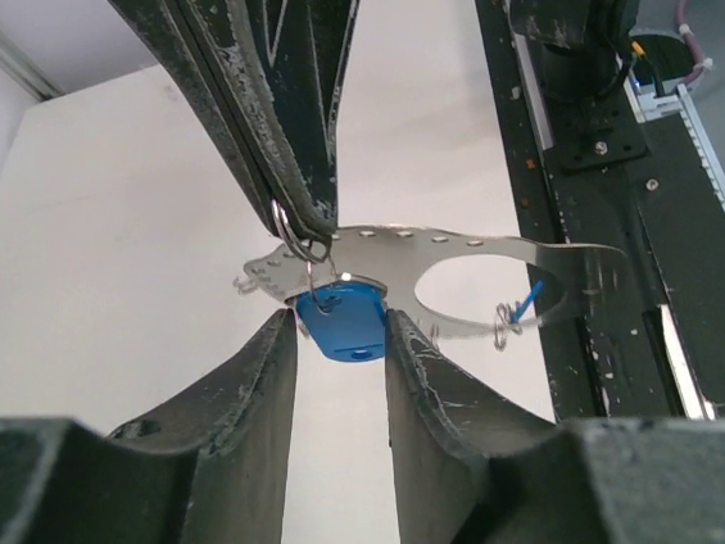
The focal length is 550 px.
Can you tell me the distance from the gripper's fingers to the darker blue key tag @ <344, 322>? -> roughly 0.006 m
